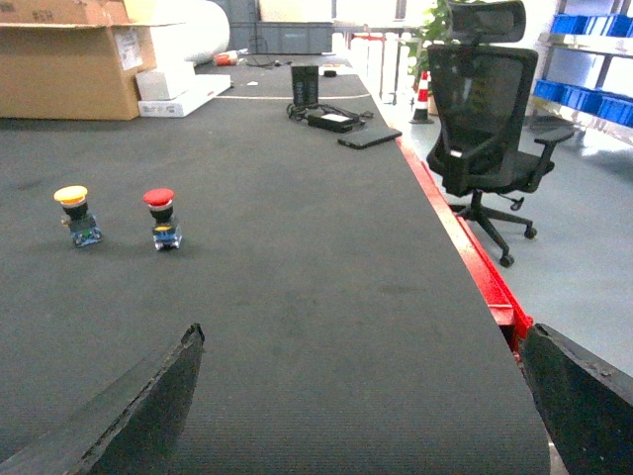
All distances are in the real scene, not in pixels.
1. Kindly provide the distance between point column 219, row 403 and point column 172, row 79.
1.128 m
2. Where along the depth axis is point column 502, row 138, counting from the camera?
1.702 m
3. How far is point column 502, row 138 away from point column 26, row 204?
1.687 m
4. Point column 427, row 237 closer than 0.8 m to the lens?
Yes
